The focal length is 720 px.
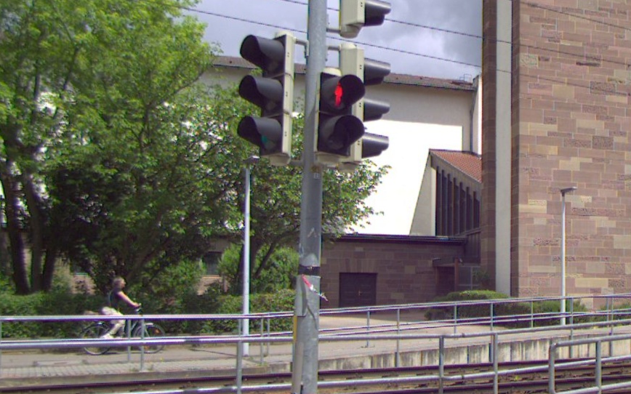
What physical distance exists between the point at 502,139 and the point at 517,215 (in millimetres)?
3917

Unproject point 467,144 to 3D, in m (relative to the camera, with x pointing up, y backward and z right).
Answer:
(3.36, -46.21, 9.92)

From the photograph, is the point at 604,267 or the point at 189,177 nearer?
the point at 189,177

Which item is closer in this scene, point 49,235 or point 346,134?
point 346,134

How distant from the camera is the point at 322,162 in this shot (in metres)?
5.32

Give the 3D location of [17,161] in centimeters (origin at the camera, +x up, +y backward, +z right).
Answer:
(78, -1978, -739)

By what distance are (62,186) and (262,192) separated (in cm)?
495

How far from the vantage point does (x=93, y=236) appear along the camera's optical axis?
1827 centimetres

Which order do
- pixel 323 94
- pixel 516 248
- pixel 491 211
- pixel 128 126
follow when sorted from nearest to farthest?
pixel 323 94 → pixel 128 126 → pixel 516 248 → pixel 491 211

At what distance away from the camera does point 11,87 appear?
1773cm

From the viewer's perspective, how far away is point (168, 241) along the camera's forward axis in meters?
21.3

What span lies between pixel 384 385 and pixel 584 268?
62.8 feet

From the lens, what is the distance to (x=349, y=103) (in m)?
5.28

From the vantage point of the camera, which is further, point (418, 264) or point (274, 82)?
point (418, 264)

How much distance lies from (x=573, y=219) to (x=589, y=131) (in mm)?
3484

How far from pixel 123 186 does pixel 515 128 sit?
14512mm

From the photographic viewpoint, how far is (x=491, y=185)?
30.0m

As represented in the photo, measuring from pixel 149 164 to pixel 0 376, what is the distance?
7325 millimetres

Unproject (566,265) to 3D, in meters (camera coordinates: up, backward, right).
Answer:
(-2.50, -26.63, 9.74)

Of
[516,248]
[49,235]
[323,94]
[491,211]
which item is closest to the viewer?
[323,94]

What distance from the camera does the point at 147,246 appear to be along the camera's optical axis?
18746 mm

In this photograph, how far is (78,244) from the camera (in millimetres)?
20221

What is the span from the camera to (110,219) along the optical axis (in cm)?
1771
